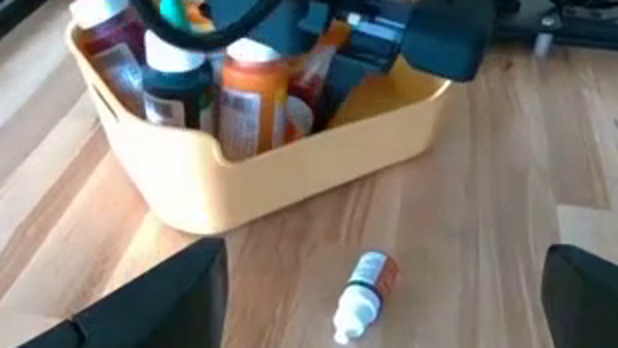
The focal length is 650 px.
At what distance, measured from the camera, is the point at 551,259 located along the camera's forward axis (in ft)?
0.34

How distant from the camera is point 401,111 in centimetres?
35.2

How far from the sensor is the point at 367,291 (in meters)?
0.29

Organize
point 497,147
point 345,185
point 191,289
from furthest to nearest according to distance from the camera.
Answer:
point 497,147
point 345,185
point 191,289

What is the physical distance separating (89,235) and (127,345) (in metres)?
0.29

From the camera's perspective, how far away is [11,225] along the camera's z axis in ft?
1.15

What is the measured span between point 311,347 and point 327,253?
0.06m

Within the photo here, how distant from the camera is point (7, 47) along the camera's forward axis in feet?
1.63

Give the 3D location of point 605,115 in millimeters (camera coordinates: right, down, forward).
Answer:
(205, -41, 438)

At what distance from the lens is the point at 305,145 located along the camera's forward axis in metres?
0.33

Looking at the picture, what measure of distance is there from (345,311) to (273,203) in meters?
0.08

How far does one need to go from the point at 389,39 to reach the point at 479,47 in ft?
0.14

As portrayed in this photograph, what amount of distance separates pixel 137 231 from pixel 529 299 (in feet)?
0.67

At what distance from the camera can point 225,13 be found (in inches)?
10.54

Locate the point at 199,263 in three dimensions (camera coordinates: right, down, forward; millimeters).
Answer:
(-16, 13, 97)

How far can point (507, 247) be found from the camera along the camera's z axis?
0.34m

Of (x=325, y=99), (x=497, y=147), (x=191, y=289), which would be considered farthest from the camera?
(x=497, y=147)

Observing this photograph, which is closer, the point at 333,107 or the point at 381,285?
the point at 381,285

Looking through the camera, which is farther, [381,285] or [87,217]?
[87,217]

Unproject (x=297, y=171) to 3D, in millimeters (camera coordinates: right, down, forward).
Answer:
(-6, -2, 340)

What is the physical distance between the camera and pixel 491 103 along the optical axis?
44.7 centimetres

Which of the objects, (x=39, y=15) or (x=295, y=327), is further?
(x=39, y=15)

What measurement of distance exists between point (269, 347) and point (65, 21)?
1.187 feet
